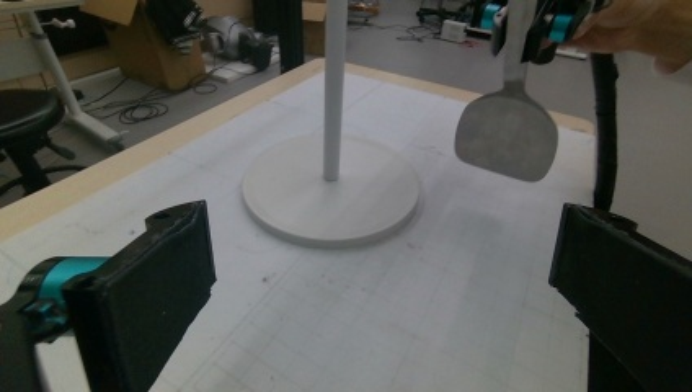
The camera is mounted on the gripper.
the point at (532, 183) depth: 45.5 cm
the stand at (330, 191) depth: 40.7 cm
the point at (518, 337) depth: 28.8 cm
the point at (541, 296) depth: 32.0 cm
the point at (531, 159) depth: 32.8 cm
